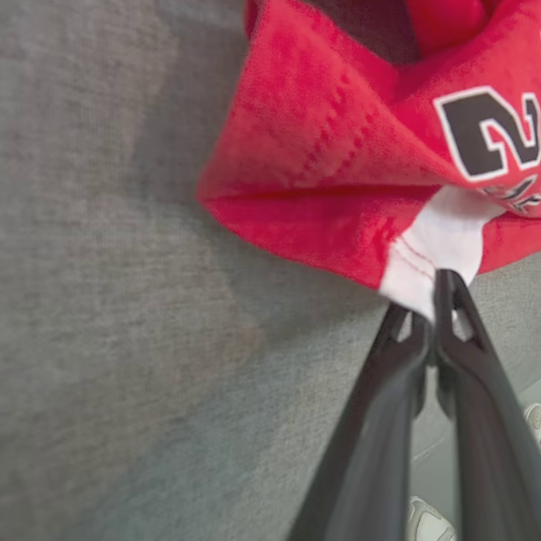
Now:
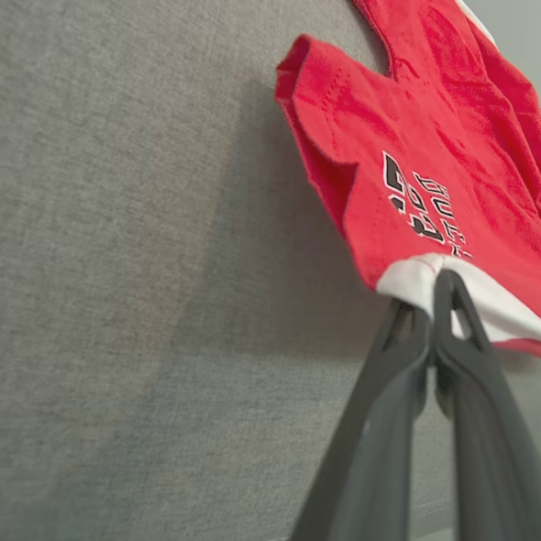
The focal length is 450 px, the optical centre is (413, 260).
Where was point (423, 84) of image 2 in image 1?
out of view
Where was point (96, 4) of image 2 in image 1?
out of view
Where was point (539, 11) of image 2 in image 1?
out of view
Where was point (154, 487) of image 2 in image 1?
out of view
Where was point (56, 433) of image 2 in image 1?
out of view
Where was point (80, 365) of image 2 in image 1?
out of view
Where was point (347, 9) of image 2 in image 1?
out of view
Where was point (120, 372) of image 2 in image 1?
out of view
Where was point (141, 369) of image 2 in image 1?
out of view
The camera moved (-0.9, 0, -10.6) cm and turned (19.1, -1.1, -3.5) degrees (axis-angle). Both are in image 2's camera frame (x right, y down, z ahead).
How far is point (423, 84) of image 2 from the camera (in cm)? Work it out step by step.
Match in image 1: out of view, so can't triangulate
Estimated depth: about 27.0 cm
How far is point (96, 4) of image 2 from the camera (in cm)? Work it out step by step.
Match in image 1: out of view, so can't triangulate
Estimated depth: about 13.0 cm
